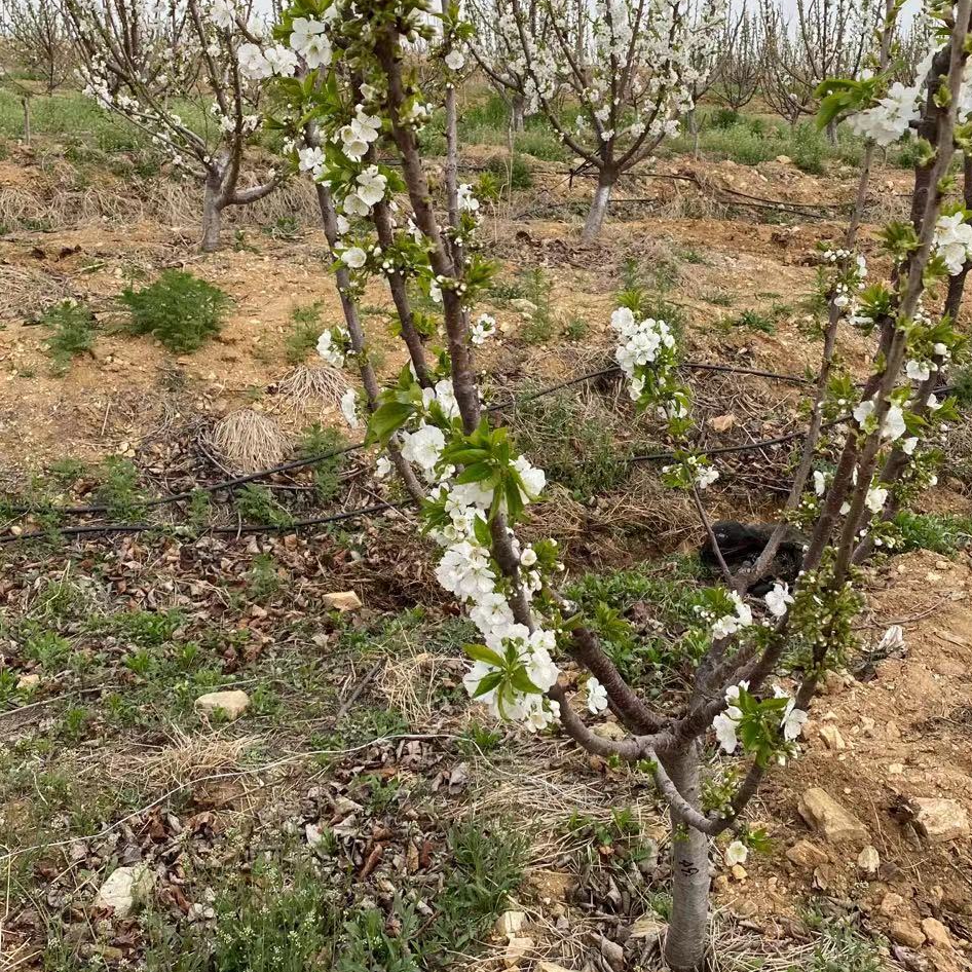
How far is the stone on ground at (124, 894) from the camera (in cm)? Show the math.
Edge pixels: (101, 913), (148, 867)
Actual size ≈ 19.9 cm
Size in the image = sqrt((148 - 101)^2 + (913 - 867)^2) = 66 px
Focal length ≈ 880 px
Distance from the camera = focal length * actual size / size in the image = 880 * 19.9 / 66 = 265.3 cm
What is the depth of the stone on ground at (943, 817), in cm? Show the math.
Edge pixels: (913, 821), (969, 821)
Actual size ≈ 17.0 cm
Size in the image = 969 - 913 = 56 px
Distance from the camera = focal length * actual size / size in the image = 880 * 17.0 / 56 = 267.1 cm
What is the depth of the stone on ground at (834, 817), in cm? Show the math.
Edge pixels: (800, 796), (862, 846)
Actual size ≈ 25.3 cm
Size in the image = sqrt((862 - 800)^2 + (846 - 796)^2) = 80 px
Distance from the camera = focal length * actual size / size in the image = 880 * 25.3 / 80 = 278.3 cm
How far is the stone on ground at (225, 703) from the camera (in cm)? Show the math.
Edge pixels: (195, 706), (249, 702)
Actual size ≈ 21.5 cm
Size in the image = sqrt((249 - 195)^2 + (706 - 702)^2) = 54 px
Distance from the camera = focal length * actual size / size in the image = 880 * 21.5 / 54 = 350.4 cm
